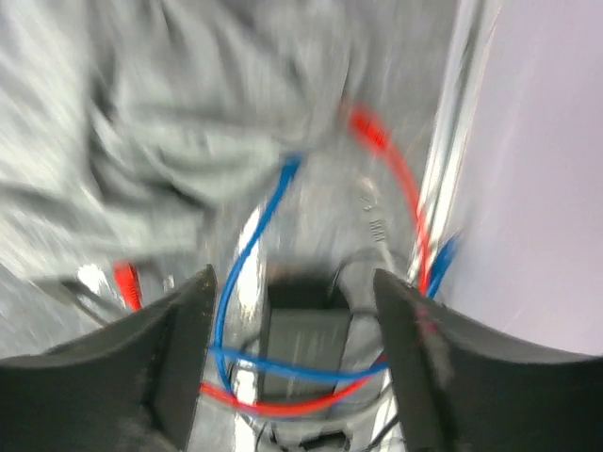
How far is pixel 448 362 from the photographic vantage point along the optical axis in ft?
0.246

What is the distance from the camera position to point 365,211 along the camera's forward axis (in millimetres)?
270

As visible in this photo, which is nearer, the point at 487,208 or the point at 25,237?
the point at 25,237

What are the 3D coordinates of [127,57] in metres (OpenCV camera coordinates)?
(-0.085, -0.083, 0.180)

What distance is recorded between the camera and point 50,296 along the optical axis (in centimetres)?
26.6

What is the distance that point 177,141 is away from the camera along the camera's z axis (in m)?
0.204

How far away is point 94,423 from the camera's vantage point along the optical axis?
2.39 inches

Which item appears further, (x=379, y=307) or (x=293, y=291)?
(x=293, y=291)

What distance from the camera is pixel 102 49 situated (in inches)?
6.85

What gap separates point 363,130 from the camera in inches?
9.74

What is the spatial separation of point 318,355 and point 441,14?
0.238 metres

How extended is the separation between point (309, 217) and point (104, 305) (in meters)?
0.167

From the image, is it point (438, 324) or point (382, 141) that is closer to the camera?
point (438, 324)

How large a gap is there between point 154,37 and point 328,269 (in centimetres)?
19.0

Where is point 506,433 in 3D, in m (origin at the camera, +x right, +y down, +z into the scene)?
(0.034, 0.034, 0.059)

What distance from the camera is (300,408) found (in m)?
0.284

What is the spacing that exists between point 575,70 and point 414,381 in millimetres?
177
